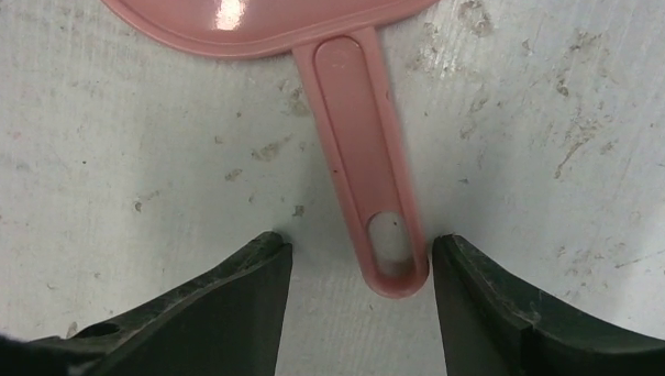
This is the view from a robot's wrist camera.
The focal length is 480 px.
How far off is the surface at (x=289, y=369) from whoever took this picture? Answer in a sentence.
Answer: The surface at (x=289, y=369) lies at roughly 16.7 cm from the camera.
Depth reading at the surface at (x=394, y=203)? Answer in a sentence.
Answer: Along the camera's viewing axis, the surface at (x=394, y=203) is 14.5 cm out.
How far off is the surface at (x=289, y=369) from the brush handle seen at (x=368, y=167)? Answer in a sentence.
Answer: The real-world distance between the brush handle seen at (x=368, y=167) and the surface at (x=289, y=369) is approximately 7.7 cm.
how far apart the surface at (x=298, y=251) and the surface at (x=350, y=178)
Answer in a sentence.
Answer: From the surface at (x=298, y=251) to the surface at (x=350, y=178) it is 2.9 cm.
